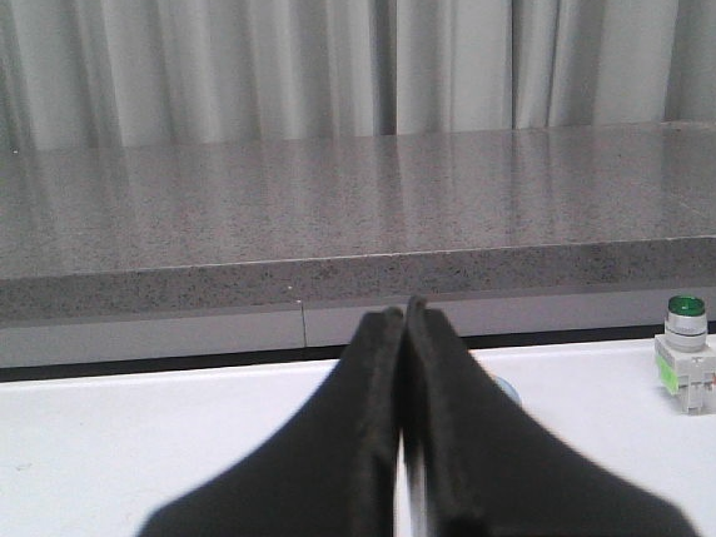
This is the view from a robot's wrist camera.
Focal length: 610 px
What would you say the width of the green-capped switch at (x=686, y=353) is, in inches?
Around 1.6 in.
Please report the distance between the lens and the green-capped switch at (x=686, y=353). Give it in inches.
Around 17.1 in.
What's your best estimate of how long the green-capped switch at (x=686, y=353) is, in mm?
Around 83 mm.
